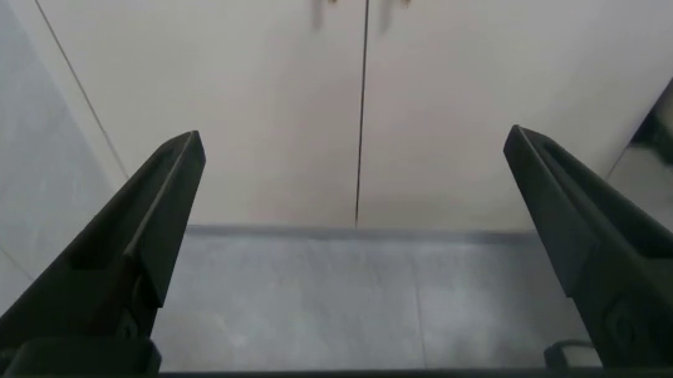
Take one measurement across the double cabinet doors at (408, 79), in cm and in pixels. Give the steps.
Real size ≈ 76.9 cm
Endpoints: (79, 79), (668, 79)
Size in pixels = 668 - 79 = 589 px
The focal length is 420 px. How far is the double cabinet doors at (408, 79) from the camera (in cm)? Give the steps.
Distance from the camera = focal length * real size / size in pixels = 420 * 76.9 / 589 = 54.8 cm
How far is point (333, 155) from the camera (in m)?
0.64
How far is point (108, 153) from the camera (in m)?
0.65
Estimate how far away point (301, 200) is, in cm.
71.9
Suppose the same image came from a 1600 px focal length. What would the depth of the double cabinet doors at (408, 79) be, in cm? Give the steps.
Distance from the camera = focal length * real size / size in pixels = 1600 * 76.9 / 589 = 208.9 cm
